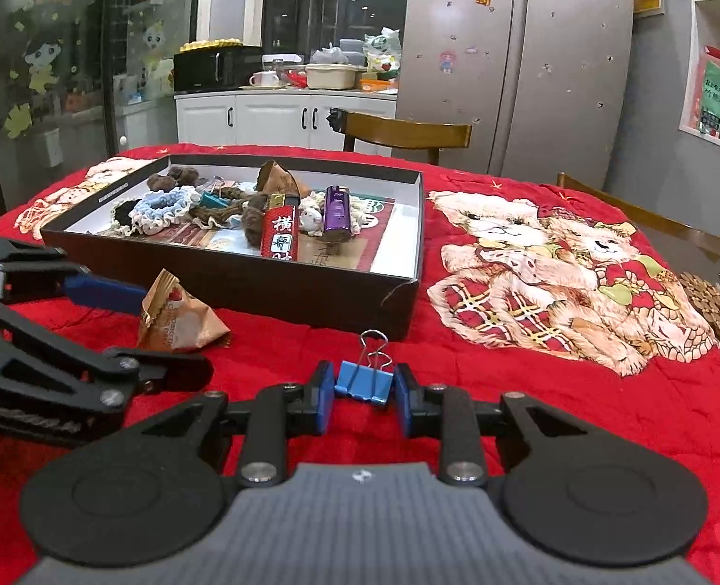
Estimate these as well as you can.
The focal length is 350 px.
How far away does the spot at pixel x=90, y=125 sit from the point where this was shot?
~1282 millimeters
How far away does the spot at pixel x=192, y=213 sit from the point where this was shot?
~294 millimeters
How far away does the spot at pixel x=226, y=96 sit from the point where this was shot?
~1629 millimeters
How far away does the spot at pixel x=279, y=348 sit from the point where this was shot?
~189 millimeters
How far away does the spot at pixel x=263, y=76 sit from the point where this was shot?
~1652 millimeters
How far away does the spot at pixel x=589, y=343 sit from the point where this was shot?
~205 millimeters
